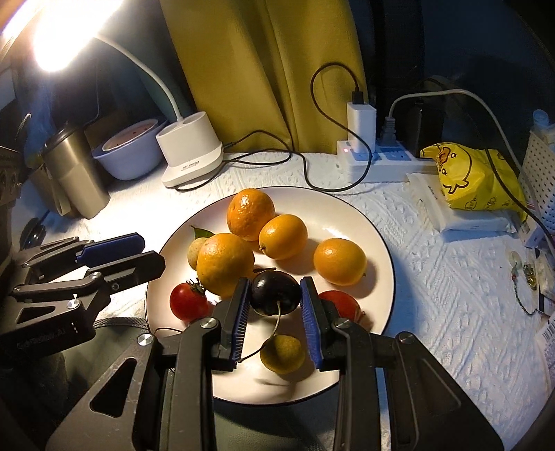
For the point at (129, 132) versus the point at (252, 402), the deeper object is the point at (129, 132).
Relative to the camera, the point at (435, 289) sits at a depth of 12.9 cm.
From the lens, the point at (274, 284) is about 10.9 cm away.
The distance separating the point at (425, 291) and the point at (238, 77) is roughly 31.9 cm.
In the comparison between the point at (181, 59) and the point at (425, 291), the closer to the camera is the point at (425, 291).
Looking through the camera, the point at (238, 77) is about 23.4 cm away.
